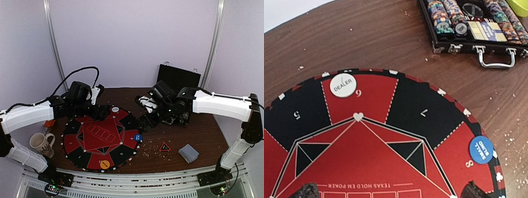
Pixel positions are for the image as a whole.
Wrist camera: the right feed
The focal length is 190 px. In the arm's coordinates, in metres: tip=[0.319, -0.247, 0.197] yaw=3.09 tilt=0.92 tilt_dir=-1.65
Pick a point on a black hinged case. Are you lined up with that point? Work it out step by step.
Black hinged case: at (483, 44)
Going straight down, the gripper lands at: (385, 193)
Error right in the image ≈ 0.203 m
Error up in the image ≈ 0.274 m
Image right, in the arm's axes = (cos(yaw), sin(yaw)) = (cos(3.09), sin(3.09)) = (-0.999, 0.052)
Image up, in the arm's axes = (-sin(yaw), cos(yaw)) = (-0.052, -0.999)
Move = error right × image right + error up × image up = 0.203 × (-0.999, 0.052) + 0.274 × (-0.052, -0.999) = (-0.217, -0.263) m
Target = tip + move = (0.319, -0.247) + (-0.217, -0.263) = (0.102, -0.510) m
Distance to move = √((-0.217)² + (-0.263)²) = 0.341 m
Lined up (within 0.02 m)? 0.341 ≥ 0.02, so no
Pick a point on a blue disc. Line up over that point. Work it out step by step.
Blue disc: at (480, 149)
Going straight down, the gripper lands at: (385, 193)
Error right in the image ≈ 0.158 m
Error up in the image ≈ 0.063 m
Image right, in the arm's axes = (cos(yaw), sin(yaw)) = (cos(3.09), sin(3.09)) = (-0.999, 0.052)
Image up, in the arm's axes = (-sin(yaw), cos(yaw)) = (-0.052, -0.999)
Move = error right × image right + error up × image up = 0.158 × (-0.999, 0.052) + 0.063 × (-0.052, -0.999) = (-0.161, -0.055) m
Target = tip + move = (0.319, -0.247) + (-0.161, -0.055) = (0.158, -0.302) m
Distance to move = √((-0.161)² + (-0.055)²) = 0.170 m
Lined up to begin with (within 0.02 m)? 0.170 ≥ 0.02, so no
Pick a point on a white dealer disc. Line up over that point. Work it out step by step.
White dealer disc: at (342, 84)
Going straight down, the gripper lands at: (385, 193)
Error right in the image ≈ -0.078 m
Error up in the image ≈ 0.179 m
Image right, in the arm's axes = (cos(yaw), sin(yaw)) = (cos(3.09), sin(3.09)) = (-0.999, 0.052)
Image up, in the arm's axes = (-sin(yaw), cos(yaw)) = (-0.052, -0.999)
Move = error right × image right + error up × image up = -0.078 × (-0.999, 0.052) + 0.179 × (-0.052, -0.999) = (0.069, -0.183) m
Target = tip + move = (0.319, -0.247) + (0.069, -0.183) = (0.388, -0.430) m
Distance to move = √(0.069² + (-0.183)²) = 0.196 m
Lined up to begin with (within 0.02 m)? 0.196 ≥ 0.02, so no
